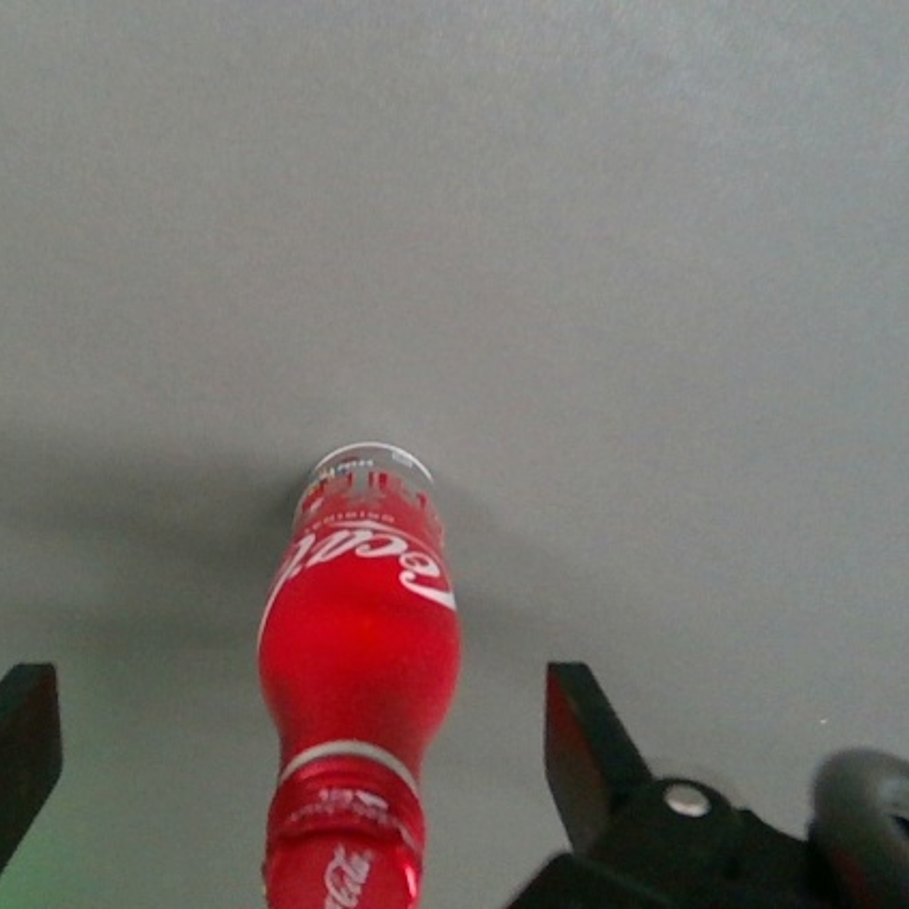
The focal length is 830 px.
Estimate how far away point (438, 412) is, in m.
0.314
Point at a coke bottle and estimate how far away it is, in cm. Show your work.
Pixel: (361, 618)
Edge pixels: (262, 676), (455, 676)
Span in the image = 455 − 262 = 193 px
Physical span ≈ 4.1 cm
Distance = focal length × physical span / span in the image = 830 × 4.1 / 193 = 17.6 cm
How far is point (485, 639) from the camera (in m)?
0.330
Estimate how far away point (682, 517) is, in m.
0.321
